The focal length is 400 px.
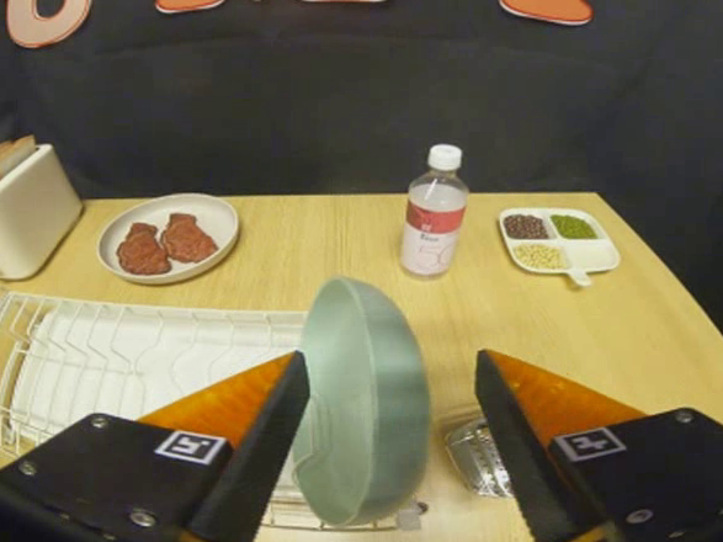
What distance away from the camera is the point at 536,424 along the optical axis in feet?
0.308

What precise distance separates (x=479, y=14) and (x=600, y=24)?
0.196 meters

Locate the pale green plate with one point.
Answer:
(363, 399)

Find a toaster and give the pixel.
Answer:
[11, 217]

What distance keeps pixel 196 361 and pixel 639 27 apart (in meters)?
0.786

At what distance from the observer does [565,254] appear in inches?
18.87

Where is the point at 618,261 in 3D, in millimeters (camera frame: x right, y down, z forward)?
(347, -4, 468)

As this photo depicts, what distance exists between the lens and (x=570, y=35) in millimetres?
428

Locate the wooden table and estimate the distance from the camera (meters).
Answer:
(652,330), 0.394 meters

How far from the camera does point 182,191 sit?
2.130 feet

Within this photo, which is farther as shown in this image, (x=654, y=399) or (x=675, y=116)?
(x=675, y=116)

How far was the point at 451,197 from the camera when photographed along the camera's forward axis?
14.99 inches

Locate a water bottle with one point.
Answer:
[434,214]

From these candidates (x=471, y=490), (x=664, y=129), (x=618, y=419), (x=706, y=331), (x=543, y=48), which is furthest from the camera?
(x=664, y=129)

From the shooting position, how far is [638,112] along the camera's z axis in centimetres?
51.3

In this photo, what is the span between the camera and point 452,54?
470 millimetres

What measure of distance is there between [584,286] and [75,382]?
0.601 m

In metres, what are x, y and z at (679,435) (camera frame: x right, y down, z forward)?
(0.074, 0.049, 0.066)

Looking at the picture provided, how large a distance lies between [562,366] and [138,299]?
47.5cm

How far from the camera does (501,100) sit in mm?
522

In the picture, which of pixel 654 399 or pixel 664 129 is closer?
pixel 654 399

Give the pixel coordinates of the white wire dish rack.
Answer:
(73, 361)
